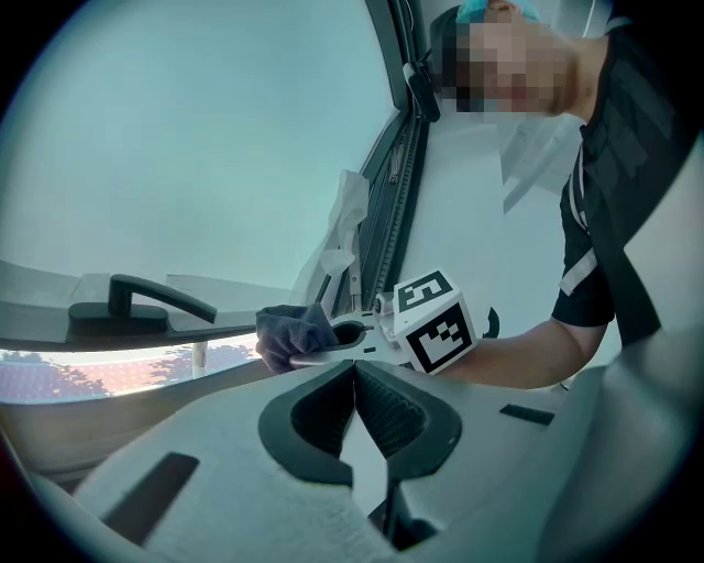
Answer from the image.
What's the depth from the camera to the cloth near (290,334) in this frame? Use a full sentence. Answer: The z-distance from the camera to the cloth near (290,334) is 6.5in.
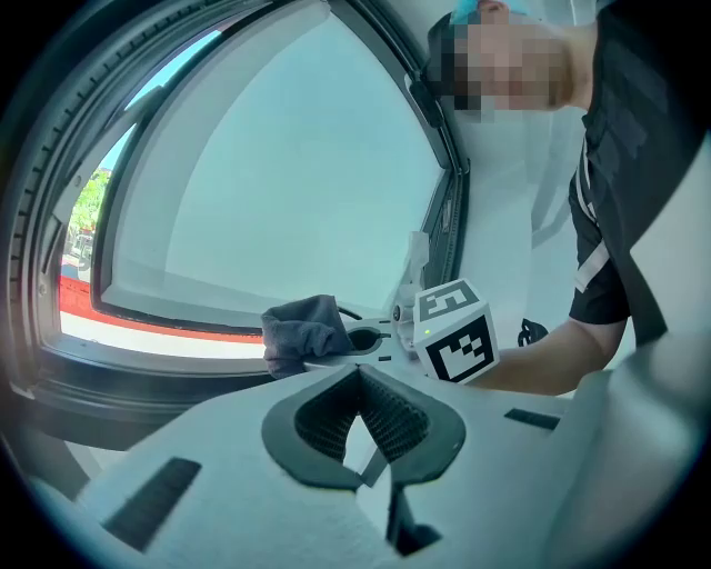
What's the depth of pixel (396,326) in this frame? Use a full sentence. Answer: The z-distance from the camera to pixel (396,326) is 6.9in.
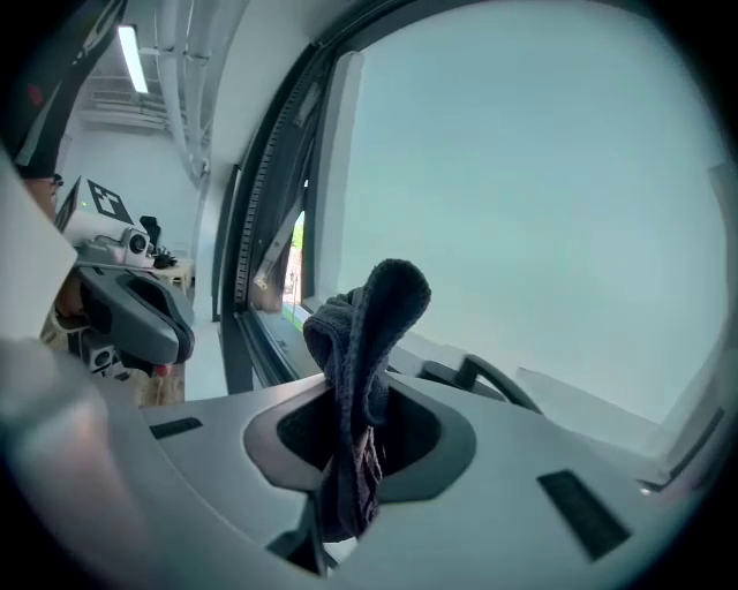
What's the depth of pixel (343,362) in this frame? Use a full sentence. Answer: The z-distance from the camera to pixel (343,362) is 3.2in.
